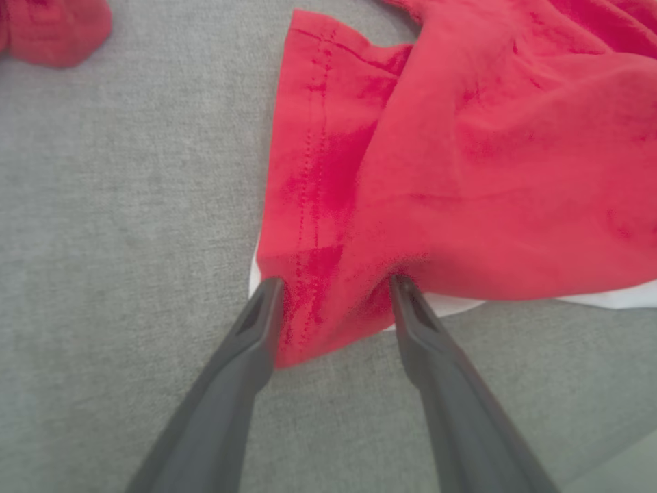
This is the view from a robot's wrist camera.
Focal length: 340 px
Which is nearer in depth, the surface at (x=532, y=250) or the surface at (x=135, y=321)?
a: the surface at (x=135, y=321) b: the surface at (x=532, y=250)
Answer:
a
Distance of the surface at (x=135, y=321) relative to the surface at (x=111, y=331), in cm?
Answer:
0.7cm
please estimate depth for the surface at (x=439, y=306)
a: 13.0cm b: 20.1cm
Answer:
a
Give the depth of the surface at (x=552, y=357) relative to the camera.
a: 13.8cm b: 4.3cm c: 7.7cm
Answer:
a
